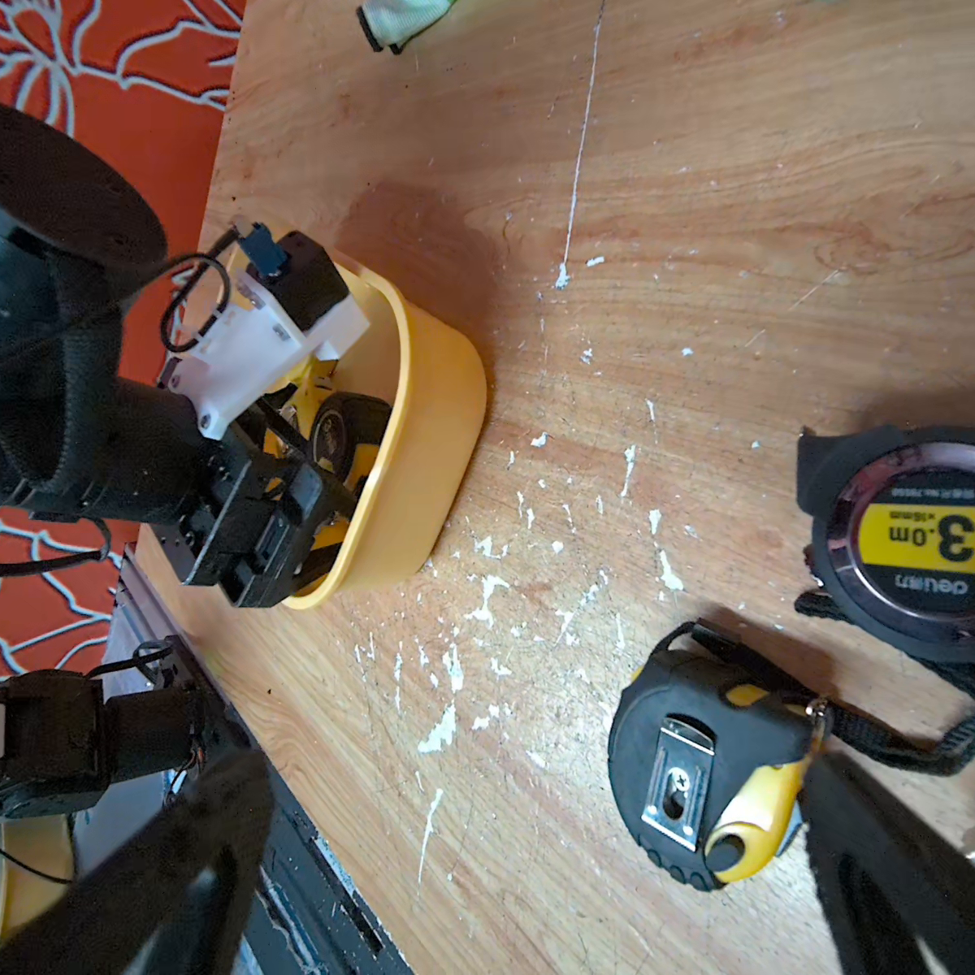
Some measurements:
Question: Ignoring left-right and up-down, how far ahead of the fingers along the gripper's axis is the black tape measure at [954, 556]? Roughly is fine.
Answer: Approximately 5 centimetres.

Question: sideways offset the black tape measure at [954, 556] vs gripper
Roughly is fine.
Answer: Right 10 centimetres.

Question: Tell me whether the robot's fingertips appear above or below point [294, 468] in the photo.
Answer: Below.

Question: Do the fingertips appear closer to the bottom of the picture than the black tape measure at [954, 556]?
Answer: Yes.

